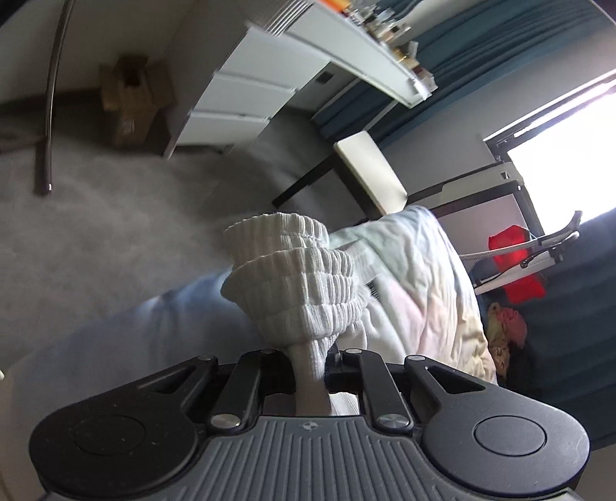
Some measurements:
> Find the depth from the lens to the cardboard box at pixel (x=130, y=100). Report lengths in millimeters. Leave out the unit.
697
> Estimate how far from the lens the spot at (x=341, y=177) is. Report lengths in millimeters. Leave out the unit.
1055
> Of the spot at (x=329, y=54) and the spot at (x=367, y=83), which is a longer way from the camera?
spot at (x=367, y=83)
